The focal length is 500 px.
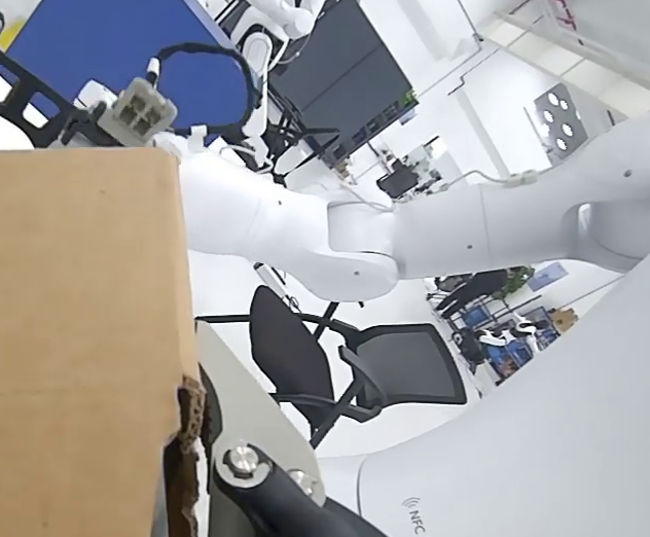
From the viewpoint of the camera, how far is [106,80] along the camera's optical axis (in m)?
1.404

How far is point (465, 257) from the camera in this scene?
20.80 inches

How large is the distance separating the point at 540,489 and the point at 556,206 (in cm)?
26.1

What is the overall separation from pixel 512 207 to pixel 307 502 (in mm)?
471

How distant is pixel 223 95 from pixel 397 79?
3946mm

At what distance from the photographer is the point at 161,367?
0.072m

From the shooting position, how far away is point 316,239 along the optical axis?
0.507 m

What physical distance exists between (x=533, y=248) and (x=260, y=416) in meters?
0.470

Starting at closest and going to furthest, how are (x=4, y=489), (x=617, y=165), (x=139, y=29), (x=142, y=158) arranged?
1. (x=4, y=489)
2. (x=142, y=158)
3. (x=617, y=165)
4. (x=139, y=29)

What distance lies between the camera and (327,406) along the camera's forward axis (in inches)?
60.57

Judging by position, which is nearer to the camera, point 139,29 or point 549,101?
point 139,29

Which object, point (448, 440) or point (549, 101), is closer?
point (448, 440)

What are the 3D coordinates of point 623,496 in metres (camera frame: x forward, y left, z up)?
(0.309, -0.169, -0.129)

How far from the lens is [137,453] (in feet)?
0.199

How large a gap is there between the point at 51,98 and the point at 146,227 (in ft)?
0.798

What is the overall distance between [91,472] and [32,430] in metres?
0.011

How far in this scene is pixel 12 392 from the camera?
0.201 feet

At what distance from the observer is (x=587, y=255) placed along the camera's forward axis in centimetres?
52.3

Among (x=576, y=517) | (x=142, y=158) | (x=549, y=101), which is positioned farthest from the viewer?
(x=549, y=101)

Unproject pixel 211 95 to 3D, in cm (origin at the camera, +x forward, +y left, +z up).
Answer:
(148.5, 33.0, 51.5)

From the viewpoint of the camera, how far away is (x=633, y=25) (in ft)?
19.556

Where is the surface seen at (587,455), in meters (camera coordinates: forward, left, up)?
(0.332, -0.158, -0.114)

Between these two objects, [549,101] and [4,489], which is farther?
[549,101]
